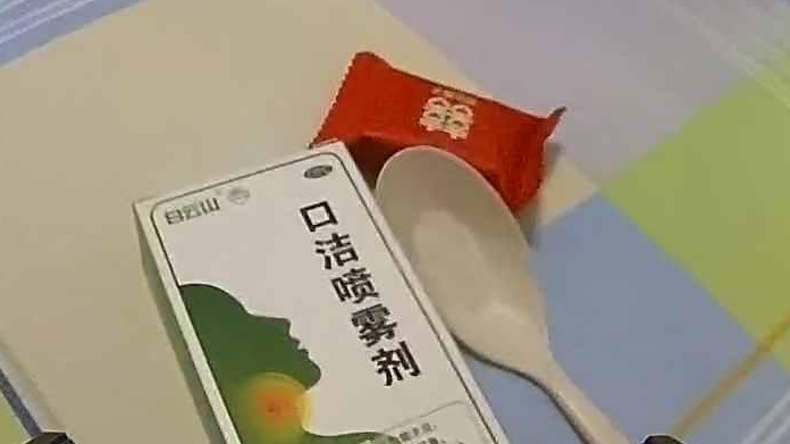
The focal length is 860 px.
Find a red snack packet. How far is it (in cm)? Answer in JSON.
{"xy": [385, 111], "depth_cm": 23.1}
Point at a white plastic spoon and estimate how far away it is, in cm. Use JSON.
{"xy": [460, 234], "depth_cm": 21.8}
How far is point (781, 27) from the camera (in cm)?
31.4
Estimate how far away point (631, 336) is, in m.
0.226
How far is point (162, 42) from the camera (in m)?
0.267
